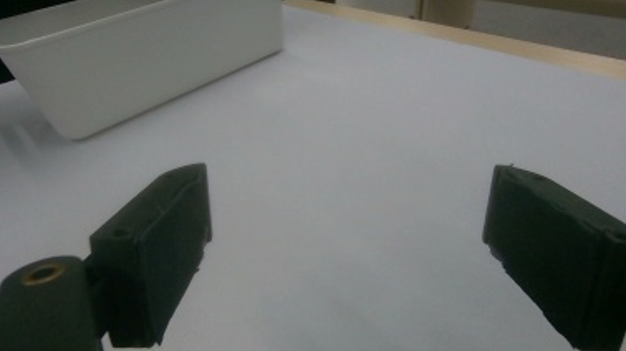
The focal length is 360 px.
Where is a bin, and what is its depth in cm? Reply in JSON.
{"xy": [144, 35], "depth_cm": 32.5}
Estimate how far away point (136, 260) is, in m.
0.062
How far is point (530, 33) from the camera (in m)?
1.963
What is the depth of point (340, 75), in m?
0.386
